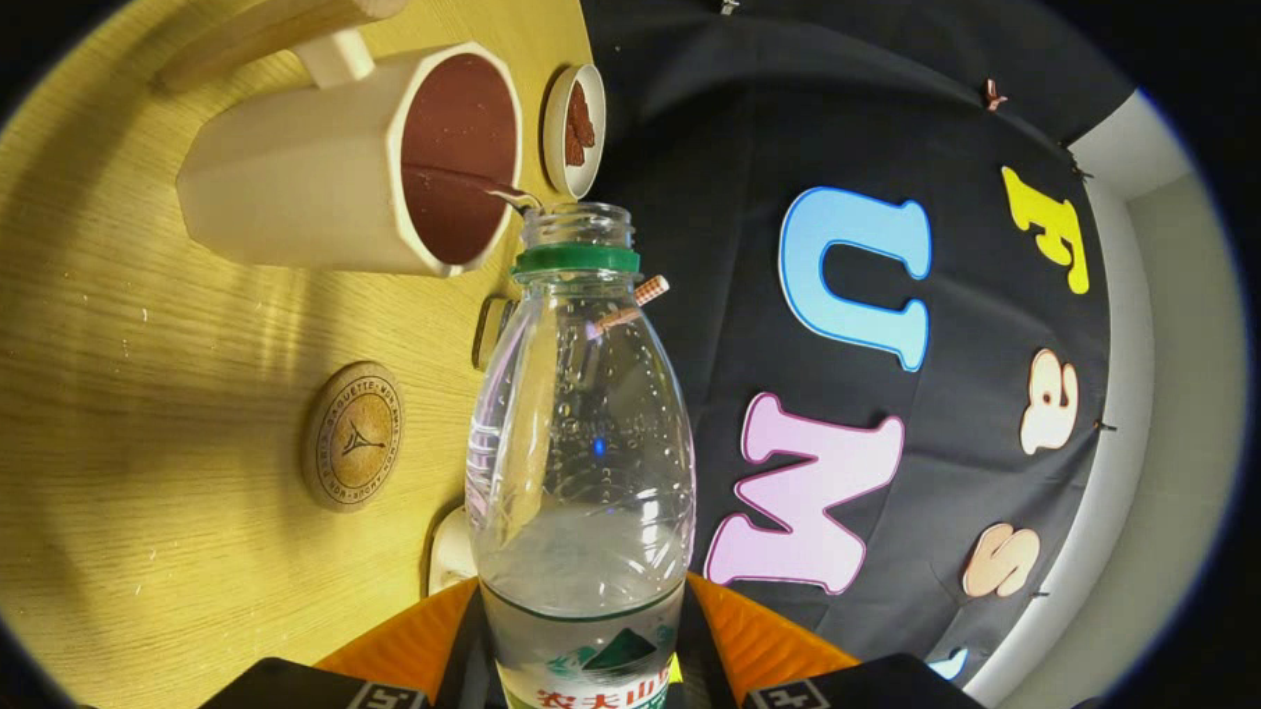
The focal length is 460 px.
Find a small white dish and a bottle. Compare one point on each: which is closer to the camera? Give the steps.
Small white dish: at (561, 167), depth ≈ 44.7 cm
Bottle: at (581, 450), depth ≈ 9.7 cm
Compare the depths: 9.7 < 44.7
Answer: bottle
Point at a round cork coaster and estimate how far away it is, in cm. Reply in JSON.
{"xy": [358, 411], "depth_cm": 23.6}
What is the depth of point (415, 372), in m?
0.298
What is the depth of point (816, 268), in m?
0.636
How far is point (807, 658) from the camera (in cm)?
8.0
